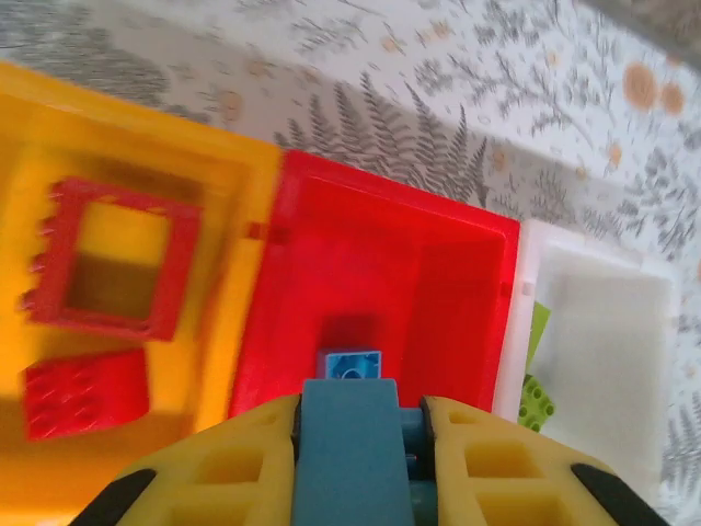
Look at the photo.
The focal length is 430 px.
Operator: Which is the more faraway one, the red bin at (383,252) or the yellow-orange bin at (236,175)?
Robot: The red bin
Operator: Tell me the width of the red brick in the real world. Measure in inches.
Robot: 1.3 in
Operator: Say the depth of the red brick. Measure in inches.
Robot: 7.5 in
